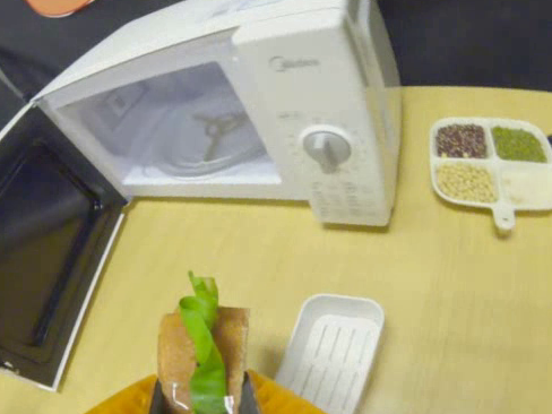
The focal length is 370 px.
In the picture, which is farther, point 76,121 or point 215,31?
point 76,121

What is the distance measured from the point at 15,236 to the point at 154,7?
60.1 cm

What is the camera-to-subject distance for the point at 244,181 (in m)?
0.44

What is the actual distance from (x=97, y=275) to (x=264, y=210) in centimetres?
25.7

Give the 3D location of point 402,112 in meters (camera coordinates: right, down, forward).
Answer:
(0.197, -0.161, 0.510)

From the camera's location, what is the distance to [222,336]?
134 millimetres

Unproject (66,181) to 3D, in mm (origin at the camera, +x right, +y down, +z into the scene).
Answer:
(-294, -46, 449)

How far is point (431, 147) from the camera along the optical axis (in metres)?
0.42

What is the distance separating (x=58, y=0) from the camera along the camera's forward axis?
61.4 centimetres

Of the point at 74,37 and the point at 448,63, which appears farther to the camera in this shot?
the point at 74,37

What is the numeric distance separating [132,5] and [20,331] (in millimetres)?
741

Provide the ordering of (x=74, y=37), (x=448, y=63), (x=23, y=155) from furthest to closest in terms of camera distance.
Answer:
1. (x=74, y=37)
2. (x=448, y=63)
3. (x=23, y=155)

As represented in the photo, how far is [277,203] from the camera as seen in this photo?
455 mm

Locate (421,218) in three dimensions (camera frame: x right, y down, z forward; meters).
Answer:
(0.160, 0.012, 0.371)

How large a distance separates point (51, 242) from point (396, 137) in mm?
455

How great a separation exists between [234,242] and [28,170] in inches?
11.51

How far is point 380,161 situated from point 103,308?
39.2 cm

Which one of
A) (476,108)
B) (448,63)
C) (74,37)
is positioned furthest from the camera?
(74,37)

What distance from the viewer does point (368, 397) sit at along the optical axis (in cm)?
25.8

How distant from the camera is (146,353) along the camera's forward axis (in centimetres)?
35.3

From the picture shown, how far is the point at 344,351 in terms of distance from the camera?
284 millimetres

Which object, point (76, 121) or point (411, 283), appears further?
point (76, 121)

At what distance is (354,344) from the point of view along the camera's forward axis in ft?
0.94
